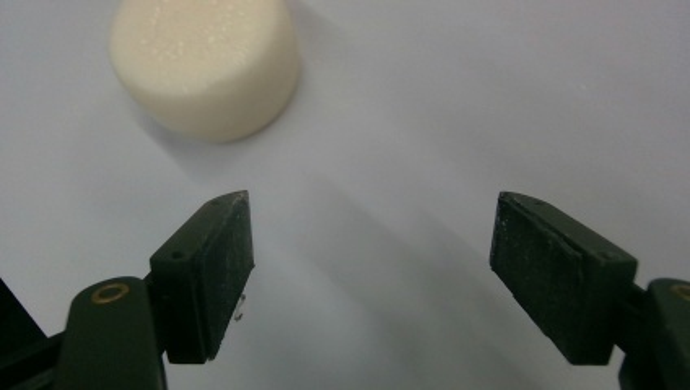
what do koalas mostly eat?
koalas mostly eat eucalyptus leaves.
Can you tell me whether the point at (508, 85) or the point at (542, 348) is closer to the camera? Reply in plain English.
When the point at (508, 85) and the point at (542, 348) are compared by distance to the camera, the closer is the point at (542, 348).
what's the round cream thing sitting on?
the round cream thing is sitting on a plain whitish surface.
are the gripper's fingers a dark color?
yes, they're dark
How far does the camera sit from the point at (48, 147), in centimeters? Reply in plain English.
The picture puts the point at (48, 147) at a depth of 15.3 cm.
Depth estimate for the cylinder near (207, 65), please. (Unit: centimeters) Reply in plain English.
The cylinder near (207, 65) is at a depth of 11.6 cm.
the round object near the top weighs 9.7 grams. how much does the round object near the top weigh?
it weighs 9.7 grams.
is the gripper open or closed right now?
it's open
